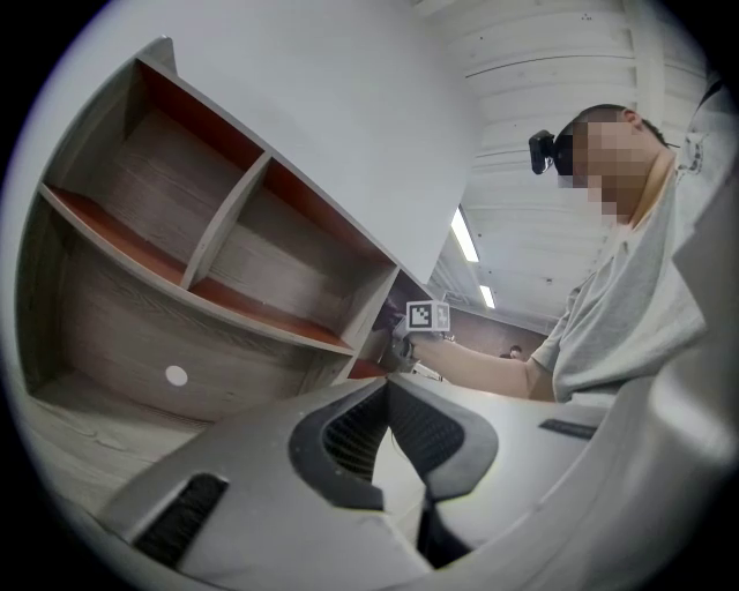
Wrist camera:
**Question:** Please determine how far apart the spot at <401, 144> and the spot at <311, 242> are. Measure in meters.
**Answer:** 0.446

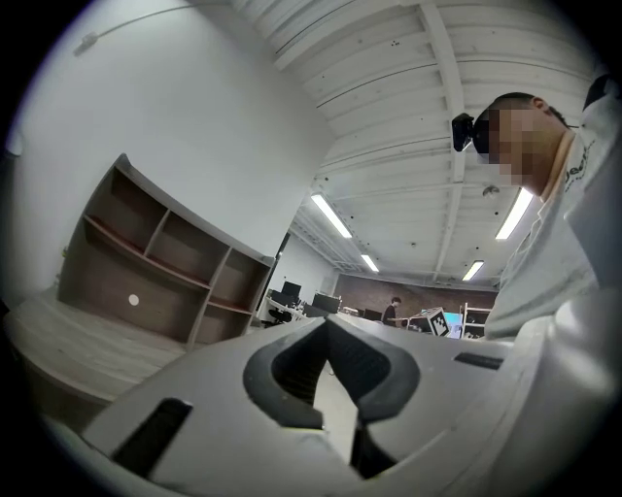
**Question:** Please determine how far apart the spot at <231, 201> and the spot at <338, 287> are. Measure in meters.
**Answer:** 5.806

